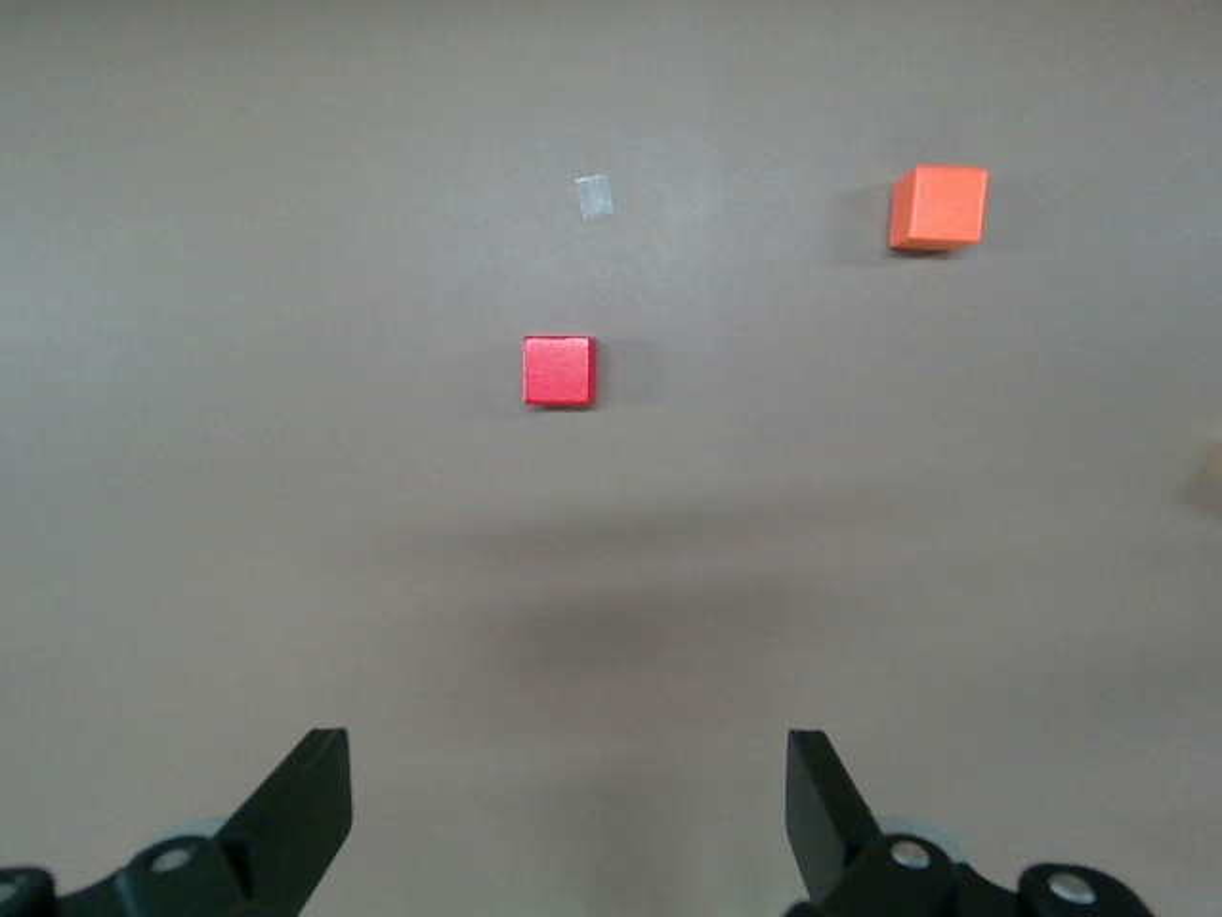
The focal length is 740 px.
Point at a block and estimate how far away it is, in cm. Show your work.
Position in the image: (936, 199)
Edge pixels: (893, 204), (984, 211)
Apparent size = sqrt((984 - 893)^2 + (211 - 204)^2) = 91 px
Real size ≈ 6.1 cm
Depth = focal length * real size / apparent size = 740 * 6.1 / 91 = 49.6 cm
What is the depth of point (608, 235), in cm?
56.0
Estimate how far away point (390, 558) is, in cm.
60.8
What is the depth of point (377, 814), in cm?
64.8
